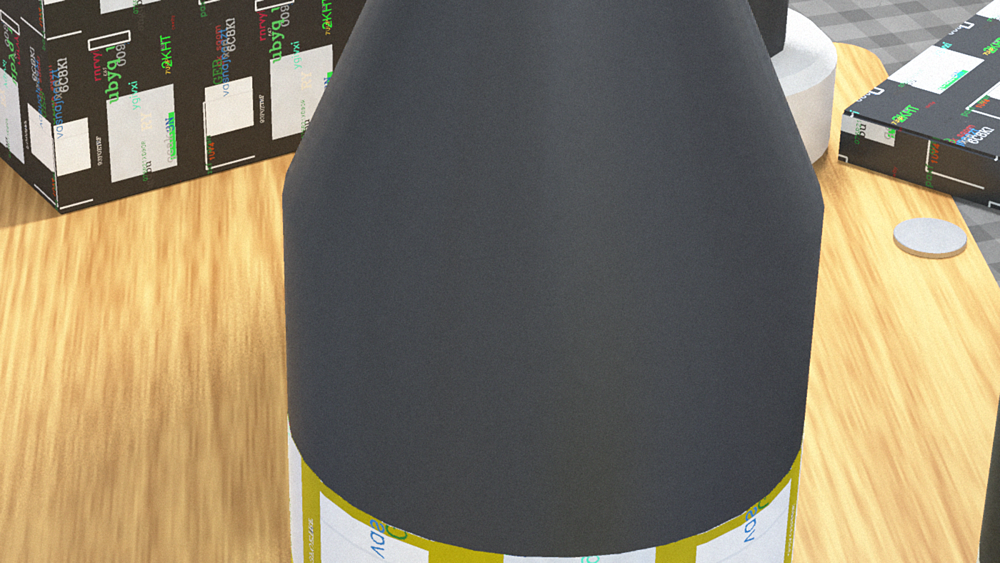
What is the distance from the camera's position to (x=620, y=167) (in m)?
0.323

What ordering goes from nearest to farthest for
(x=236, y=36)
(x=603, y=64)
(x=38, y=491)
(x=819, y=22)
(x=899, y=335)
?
(x=603, y=64) → (x=38, y=491) → (x=899, y=335) → (x=236, y=36) → (x=819, y=22)

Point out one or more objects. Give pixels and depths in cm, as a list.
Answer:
- coin (929, 238): 73.2 cm

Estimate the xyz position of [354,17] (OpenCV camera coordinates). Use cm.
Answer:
(-4.4, -8.0, 76.6)

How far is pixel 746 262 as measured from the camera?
0.333m

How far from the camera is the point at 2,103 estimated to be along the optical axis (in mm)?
754

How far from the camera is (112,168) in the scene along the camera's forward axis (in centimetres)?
74.1

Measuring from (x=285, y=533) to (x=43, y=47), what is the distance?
7.26 inches

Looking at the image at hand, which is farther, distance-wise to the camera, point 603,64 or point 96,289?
point 96,289

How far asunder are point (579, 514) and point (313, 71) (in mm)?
443

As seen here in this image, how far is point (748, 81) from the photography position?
33.5 cm

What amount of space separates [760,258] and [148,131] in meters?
0.432

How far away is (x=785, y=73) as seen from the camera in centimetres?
75.0

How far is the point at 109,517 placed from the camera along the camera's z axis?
60.7 cm

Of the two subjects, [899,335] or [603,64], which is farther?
[899,335]

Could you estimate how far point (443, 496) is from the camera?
341mm

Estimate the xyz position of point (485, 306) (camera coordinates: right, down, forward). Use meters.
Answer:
(-0.002, 0.003, 0.325)

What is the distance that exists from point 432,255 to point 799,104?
43.7 centimetres
